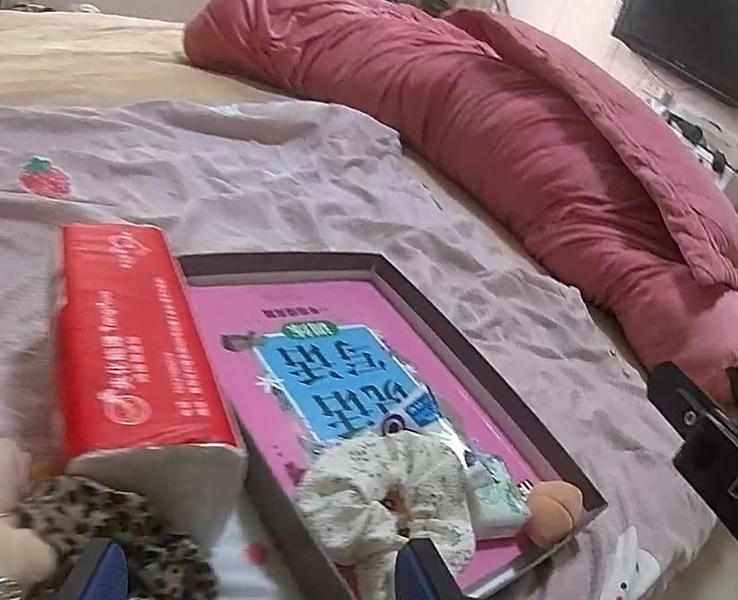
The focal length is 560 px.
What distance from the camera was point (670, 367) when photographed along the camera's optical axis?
0.656 feet

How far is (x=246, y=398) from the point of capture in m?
0.34

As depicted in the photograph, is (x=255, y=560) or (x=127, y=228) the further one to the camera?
(x=127, y=228)

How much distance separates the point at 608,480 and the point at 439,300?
229 mm

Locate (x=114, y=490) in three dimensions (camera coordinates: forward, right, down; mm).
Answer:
(185, -96, 71)

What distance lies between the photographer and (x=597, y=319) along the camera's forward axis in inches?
28.17

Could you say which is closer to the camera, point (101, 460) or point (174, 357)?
point (101, 460)

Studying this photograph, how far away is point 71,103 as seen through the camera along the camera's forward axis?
70.0 cm

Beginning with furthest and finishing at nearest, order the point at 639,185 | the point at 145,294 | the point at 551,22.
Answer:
the point at 551,22
the point at 639,185
the point at 145,294

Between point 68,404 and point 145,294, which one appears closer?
point 68,404

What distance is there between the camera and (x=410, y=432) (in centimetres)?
30.9

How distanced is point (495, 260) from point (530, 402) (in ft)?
0.88

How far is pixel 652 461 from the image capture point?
1.546 feet

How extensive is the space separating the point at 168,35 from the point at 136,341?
1.45 m

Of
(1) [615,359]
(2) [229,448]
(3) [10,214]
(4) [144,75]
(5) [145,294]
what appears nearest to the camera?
(2) [229,448]

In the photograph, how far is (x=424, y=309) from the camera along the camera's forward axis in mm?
484

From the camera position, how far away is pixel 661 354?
0.62m

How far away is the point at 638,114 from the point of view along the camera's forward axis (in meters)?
0.75

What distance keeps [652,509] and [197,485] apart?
407 mm

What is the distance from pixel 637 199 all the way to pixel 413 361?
19.68 inches

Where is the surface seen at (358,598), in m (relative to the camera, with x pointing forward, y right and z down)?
(0.240, -0.001, 0.142)

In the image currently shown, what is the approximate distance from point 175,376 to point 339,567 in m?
0.12

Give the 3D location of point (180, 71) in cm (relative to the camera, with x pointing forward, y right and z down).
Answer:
(104.5, -36.6, -49.3)
